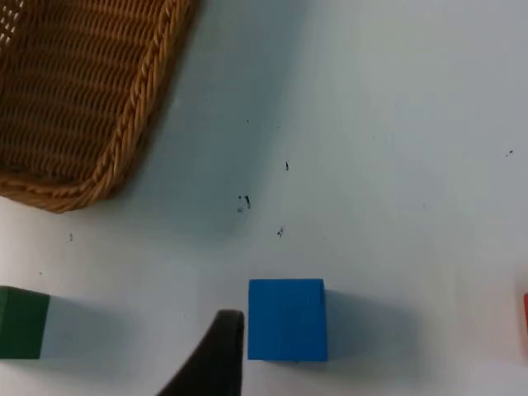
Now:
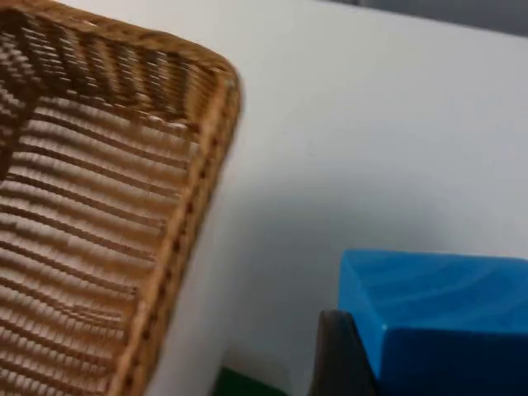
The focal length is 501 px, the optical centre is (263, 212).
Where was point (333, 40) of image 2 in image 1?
out of view
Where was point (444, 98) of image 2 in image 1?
out of view
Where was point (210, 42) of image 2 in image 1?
out of view
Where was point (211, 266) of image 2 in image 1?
out of view
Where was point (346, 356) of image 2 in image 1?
on the gripper
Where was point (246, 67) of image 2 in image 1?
out of view
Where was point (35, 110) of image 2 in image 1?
out of view
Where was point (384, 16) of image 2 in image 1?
out of view
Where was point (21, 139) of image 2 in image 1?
out of view
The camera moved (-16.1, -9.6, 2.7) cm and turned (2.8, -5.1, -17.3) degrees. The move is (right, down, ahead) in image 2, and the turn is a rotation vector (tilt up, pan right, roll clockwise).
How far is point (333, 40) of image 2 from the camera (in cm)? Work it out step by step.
Same point in image 1: out of view, so can't triangulate
Depth by eye: about 50.4 cm
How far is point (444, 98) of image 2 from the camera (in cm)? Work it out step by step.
Same point in image 1: out of view, so can't triangulate
Depth by eye: about 46.1 cm
